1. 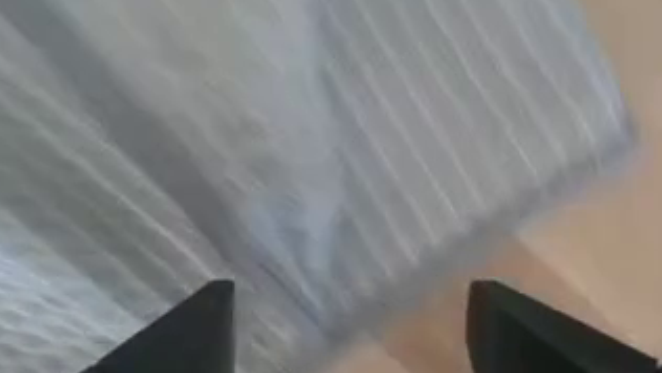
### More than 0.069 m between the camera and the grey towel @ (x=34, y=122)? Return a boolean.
True

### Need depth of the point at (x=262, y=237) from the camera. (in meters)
0.16 m.

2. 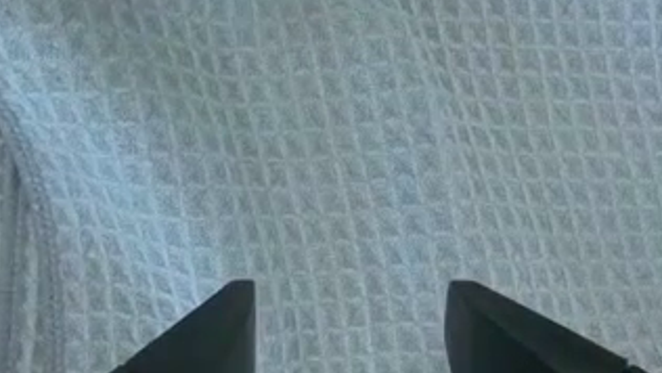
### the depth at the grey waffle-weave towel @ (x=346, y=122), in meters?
0.19 m.

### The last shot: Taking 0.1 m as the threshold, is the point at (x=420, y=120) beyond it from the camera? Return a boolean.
True

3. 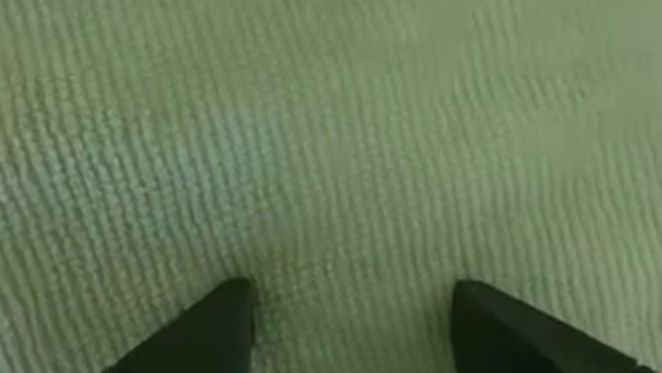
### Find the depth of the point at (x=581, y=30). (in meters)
0.12 m.

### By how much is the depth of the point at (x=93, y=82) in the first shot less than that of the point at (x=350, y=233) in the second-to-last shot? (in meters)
0.04 m.

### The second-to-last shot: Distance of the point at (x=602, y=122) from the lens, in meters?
0.21 m.

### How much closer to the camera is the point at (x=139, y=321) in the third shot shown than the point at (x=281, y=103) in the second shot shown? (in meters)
0.08 m.

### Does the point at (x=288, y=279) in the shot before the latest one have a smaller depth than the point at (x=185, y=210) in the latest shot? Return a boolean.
False

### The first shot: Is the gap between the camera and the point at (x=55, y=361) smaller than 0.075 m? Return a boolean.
False

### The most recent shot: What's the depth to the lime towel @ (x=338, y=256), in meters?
0.11 m.

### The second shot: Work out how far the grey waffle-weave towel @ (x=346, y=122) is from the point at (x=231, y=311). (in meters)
0.11 m.

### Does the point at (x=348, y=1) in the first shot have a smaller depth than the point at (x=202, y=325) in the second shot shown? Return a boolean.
False

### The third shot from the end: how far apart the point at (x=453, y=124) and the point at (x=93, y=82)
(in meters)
0.09 m.

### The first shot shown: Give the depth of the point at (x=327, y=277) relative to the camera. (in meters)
0.17 m.

